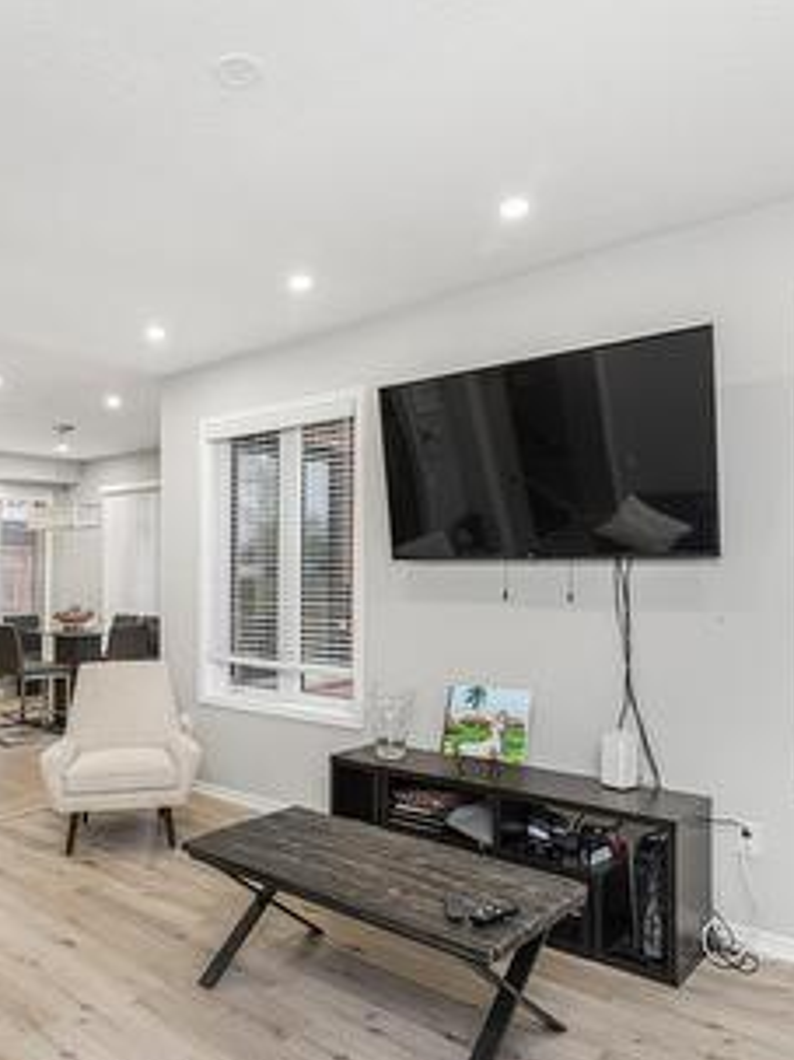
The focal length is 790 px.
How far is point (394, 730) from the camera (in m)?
3.864
